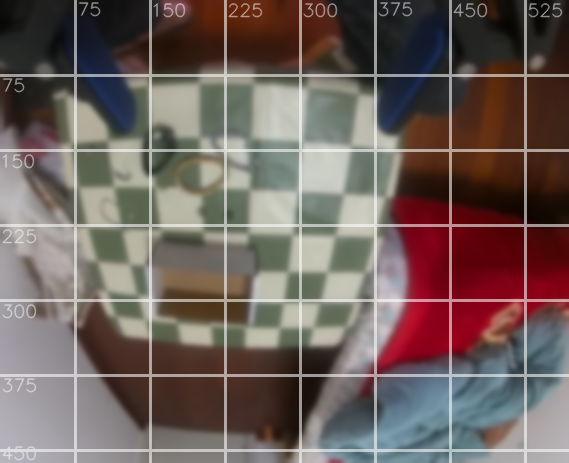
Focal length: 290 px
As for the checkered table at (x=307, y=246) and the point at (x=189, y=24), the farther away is the point at (x=189, y=24).
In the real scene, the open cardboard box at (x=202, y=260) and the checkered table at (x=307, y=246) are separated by 184 mm, point to point.
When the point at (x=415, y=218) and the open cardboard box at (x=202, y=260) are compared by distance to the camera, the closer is the open cardboard box at (x=202, y=260).
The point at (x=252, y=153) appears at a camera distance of 417 mm.
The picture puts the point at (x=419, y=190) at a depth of 970 mm.
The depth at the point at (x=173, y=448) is 1783 mm.
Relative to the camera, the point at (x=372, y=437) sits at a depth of 576 mm.
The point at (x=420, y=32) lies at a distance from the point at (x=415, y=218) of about 675 mm.
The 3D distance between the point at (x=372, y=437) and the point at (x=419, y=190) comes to 809 mm.
